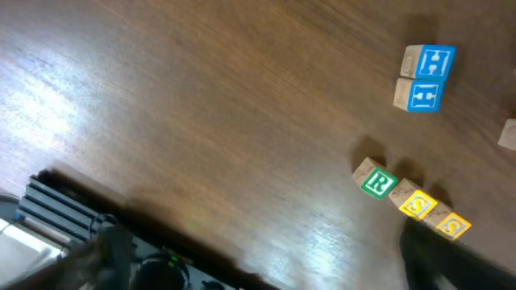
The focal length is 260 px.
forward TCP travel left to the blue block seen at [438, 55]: 18.3 cm
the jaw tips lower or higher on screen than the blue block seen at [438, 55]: lower
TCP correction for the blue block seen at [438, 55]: 16.7 cm to the right, then 4.2 cm up
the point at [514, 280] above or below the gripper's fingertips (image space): below
